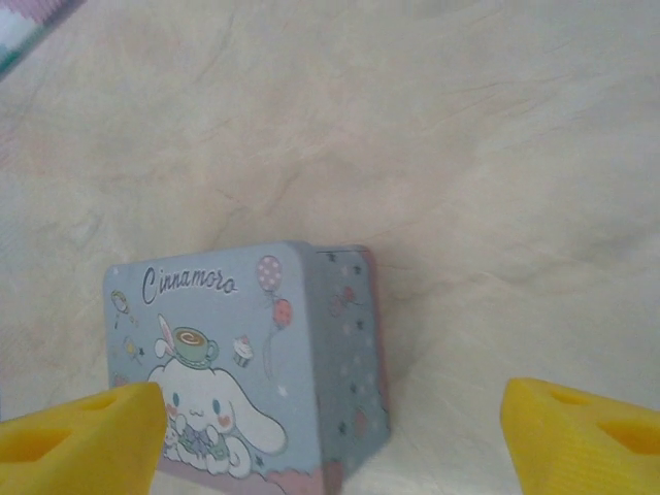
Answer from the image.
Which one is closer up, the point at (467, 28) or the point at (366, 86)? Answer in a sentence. Between the point at (467, 28) and the point at (366, 86), the one closer to the camera is the point at (467, 28).
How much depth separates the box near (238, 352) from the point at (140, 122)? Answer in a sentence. Subtracting the depth of the box near (238, 352) from that of the point at (140, 122) gives 17.5 cm.
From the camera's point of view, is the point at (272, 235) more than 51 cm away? no
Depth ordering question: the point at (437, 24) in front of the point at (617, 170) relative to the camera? no
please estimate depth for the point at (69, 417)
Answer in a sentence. The camera is separated from the point at (69, 417) by 7.5 cm.
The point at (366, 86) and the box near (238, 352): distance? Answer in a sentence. distance from the point at (366, 86) to the box near (238, 352) is roughly 17.2 cm
